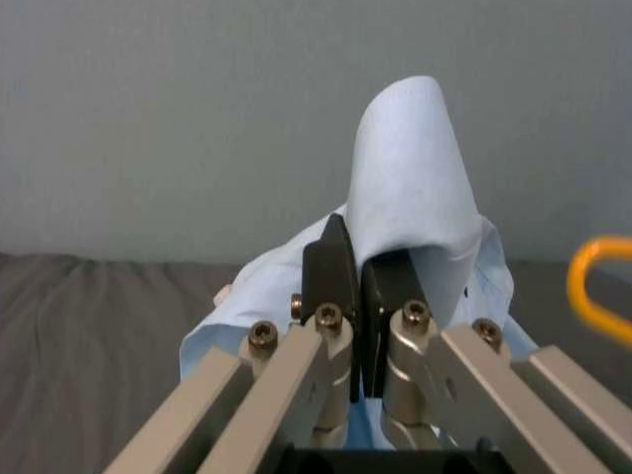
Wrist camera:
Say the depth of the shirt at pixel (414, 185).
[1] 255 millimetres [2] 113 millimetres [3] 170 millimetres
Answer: 2
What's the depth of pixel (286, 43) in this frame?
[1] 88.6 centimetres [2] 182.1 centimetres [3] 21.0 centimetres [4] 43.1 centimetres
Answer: 4
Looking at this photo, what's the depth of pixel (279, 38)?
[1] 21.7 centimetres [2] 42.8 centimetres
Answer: 2
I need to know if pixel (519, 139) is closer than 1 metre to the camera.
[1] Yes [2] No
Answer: 1
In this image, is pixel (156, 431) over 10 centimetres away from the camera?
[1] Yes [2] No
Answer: 2
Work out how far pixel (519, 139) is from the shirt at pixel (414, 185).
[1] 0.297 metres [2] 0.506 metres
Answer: 2
